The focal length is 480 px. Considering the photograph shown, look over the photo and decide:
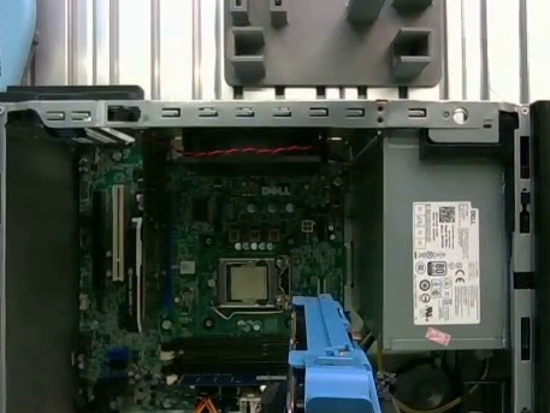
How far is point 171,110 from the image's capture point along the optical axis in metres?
0.29

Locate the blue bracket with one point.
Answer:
[330,363]

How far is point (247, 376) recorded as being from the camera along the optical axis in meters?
0.42

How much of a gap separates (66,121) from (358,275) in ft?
0.88

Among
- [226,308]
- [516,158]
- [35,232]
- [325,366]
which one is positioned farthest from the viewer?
[226,308]

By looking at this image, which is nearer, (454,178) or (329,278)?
(454,178)

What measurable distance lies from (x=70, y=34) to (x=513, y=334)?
45.6 cm

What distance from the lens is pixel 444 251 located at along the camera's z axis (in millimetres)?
295

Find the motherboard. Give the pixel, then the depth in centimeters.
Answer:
(241, 261), 43.4 centimeters

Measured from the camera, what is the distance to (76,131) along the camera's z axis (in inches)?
12.26

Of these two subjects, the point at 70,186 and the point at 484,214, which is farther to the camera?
the point at 70,186

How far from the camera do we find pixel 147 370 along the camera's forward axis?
0.44 meters

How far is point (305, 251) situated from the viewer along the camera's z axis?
0.44 metres

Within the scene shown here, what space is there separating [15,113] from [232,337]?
0.25 m

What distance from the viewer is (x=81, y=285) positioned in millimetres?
441

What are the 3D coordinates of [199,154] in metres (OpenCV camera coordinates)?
(-0.046, -0.032, 0.298)

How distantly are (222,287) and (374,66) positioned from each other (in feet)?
0.82

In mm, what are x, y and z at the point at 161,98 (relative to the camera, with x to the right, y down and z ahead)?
(-107, -102, 460)

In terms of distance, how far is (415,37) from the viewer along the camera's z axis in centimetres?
42.1
